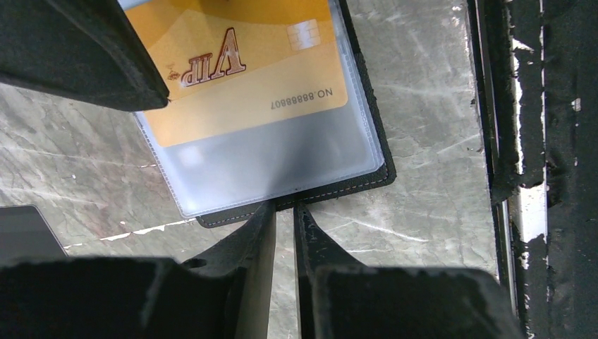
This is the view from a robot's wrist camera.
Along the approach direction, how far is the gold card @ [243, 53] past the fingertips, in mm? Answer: 24
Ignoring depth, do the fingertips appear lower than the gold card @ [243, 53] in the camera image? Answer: yes
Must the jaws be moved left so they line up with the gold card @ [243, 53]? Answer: yes
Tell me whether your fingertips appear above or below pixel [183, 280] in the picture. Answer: above
